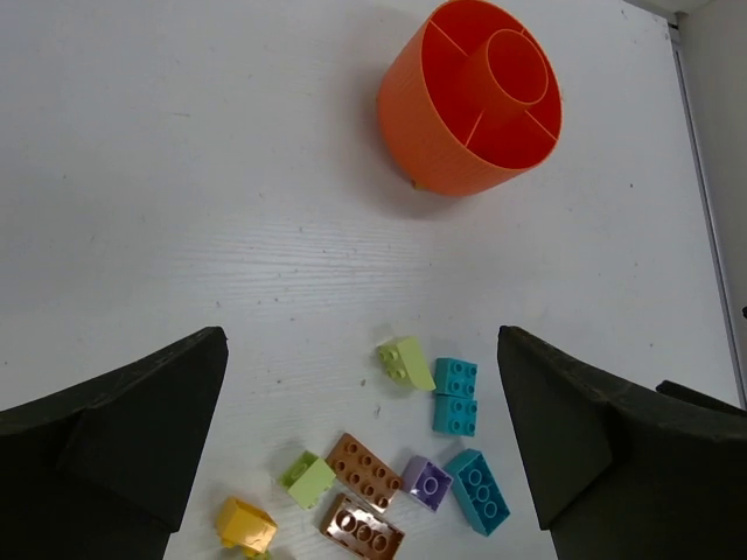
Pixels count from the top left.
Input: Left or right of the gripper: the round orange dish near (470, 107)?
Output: Right
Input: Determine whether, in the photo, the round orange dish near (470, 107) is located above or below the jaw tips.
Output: Above
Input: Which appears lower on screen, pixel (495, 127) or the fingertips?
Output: The fingertips
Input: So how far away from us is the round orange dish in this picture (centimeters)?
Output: 36 cm
